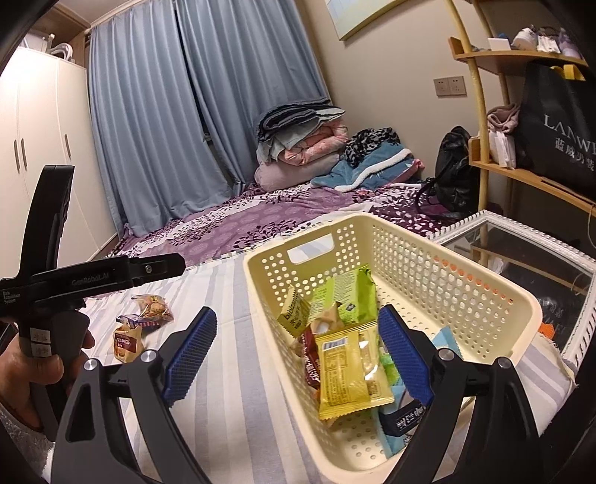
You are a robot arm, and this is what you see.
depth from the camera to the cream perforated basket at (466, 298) 177 mm
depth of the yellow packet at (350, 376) 144 mm
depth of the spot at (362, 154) 1141 mm
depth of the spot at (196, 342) 87 mm
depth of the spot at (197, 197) 1505 mm
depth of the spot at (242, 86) 1381 mm
